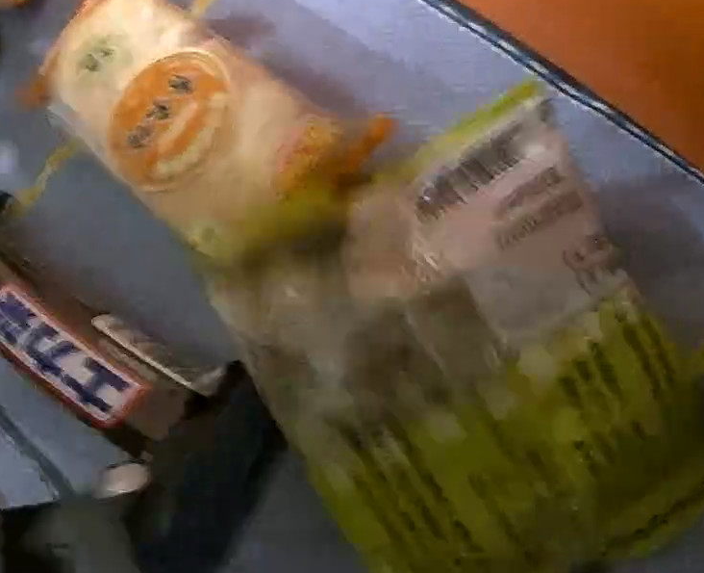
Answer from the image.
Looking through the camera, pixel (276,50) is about 15.0 centimeters away.
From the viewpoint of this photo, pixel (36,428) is 14.8 centimeters away.
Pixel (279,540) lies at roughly 12.9 centimeters from the camera.
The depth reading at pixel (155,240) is 14.8 centimeters.
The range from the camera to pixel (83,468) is 14.3 centimeters.
